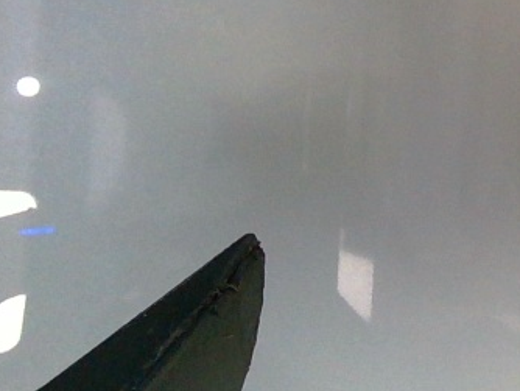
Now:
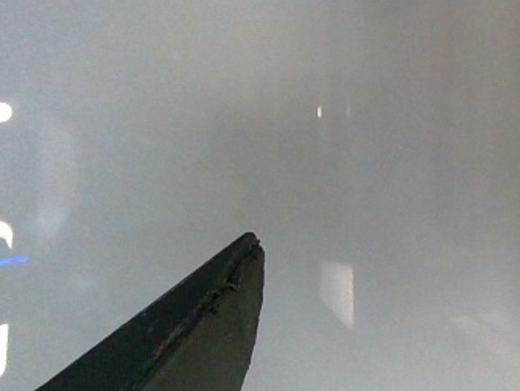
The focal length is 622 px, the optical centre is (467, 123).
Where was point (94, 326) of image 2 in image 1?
hidden
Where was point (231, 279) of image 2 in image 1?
on the gripper
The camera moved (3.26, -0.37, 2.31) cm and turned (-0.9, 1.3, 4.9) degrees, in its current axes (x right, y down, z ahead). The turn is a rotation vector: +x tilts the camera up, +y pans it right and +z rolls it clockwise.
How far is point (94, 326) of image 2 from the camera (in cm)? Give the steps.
Match in image 1: hidden, so can't triangulate
Estimated depth: about 19.3 cm
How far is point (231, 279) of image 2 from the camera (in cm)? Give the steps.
Match in image 1: it moves with the camera, so can't triangulate
Estimated depth: about 8.6 cm
